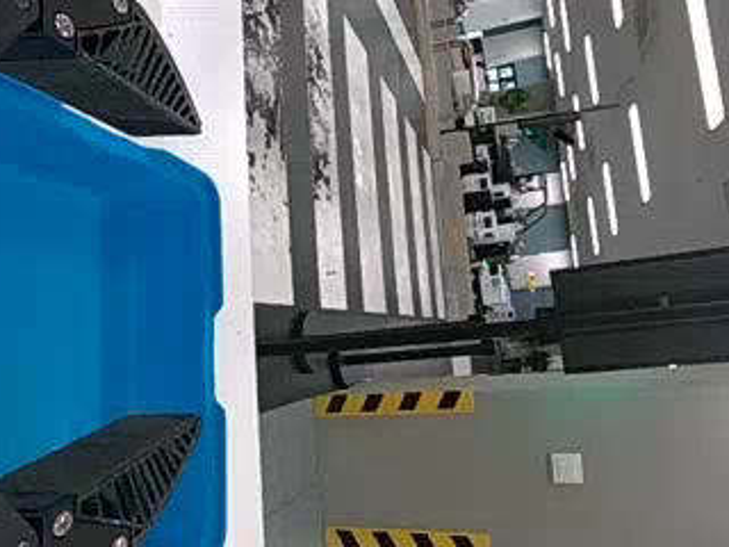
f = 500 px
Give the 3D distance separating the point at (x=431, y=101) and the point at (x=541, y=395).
18.8 ft
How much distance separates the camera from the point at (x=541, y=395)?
7.1 ft
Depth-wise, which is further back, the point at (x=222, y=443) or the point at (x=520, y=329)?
The point at (x=520, y=329)
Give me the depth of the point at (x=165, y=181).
1.3 ft
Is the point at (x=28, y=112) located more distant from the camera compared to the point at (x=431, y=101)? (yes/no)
No
